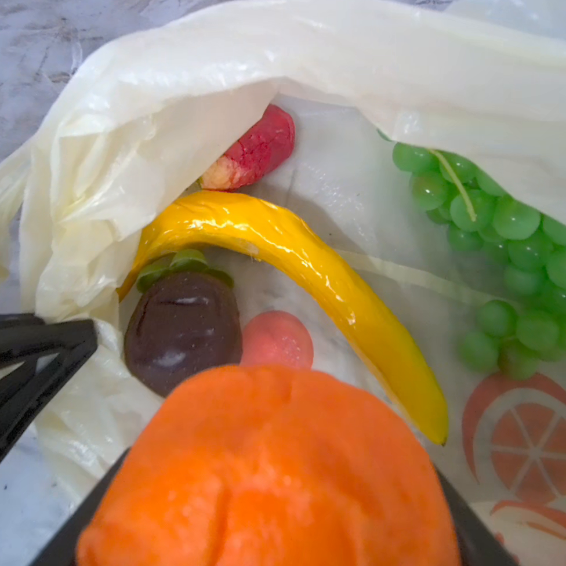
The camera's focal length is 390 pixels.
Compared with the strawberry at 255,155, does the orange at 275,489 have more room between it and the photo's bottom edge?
no
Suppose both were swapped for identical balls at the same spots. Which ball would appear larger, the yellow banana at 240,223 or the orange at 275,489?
the orange
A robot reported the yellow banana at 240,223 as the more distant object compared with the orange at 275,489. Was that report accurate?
yes
